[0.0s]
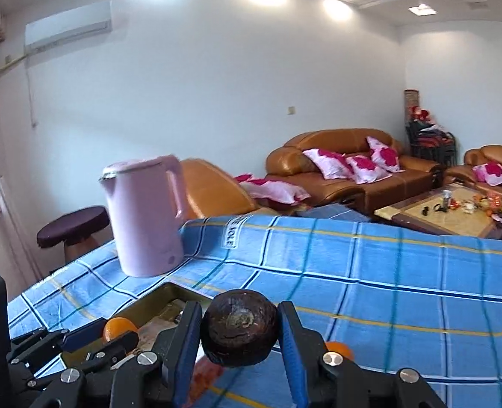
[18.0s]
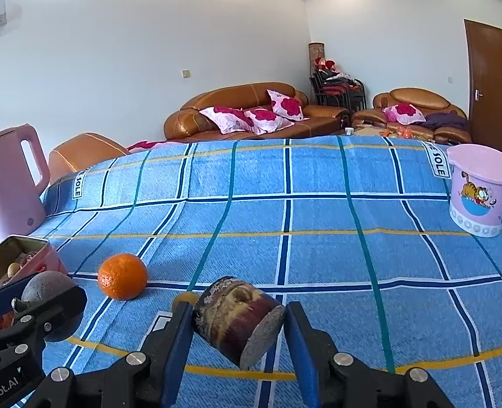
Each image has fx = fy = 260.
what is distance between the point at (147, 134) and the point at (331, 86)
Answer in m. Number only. 2.63
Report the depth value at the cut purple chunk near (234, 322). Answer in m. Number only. 0.09
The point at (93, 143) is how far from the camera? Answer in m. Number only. 1.13
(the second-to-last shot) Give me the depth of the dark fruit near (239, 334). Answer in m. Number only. 0.10
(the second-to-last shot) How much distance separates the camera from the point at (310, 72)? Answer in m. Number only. 2.76
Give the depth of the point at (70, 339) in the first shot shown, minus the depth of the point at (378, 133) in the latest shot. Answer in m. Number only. -1.73
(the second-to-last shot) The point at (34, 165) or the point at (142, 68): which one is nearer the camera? point at (34, 165)
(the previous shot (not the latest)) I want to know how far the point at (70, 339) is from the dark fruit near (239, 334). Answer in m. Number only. 0.18
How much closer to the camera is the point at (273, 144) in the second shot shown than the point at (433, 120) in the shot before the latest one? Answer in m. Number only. 2.95
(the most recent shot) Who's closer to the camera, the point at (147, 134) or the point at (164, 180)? point at (164, 180)
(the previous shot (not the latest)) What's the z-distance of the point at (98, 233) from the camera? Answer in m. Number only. 1.93
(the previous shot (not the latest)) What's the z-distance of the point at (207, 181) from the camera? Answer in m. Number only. 1.28
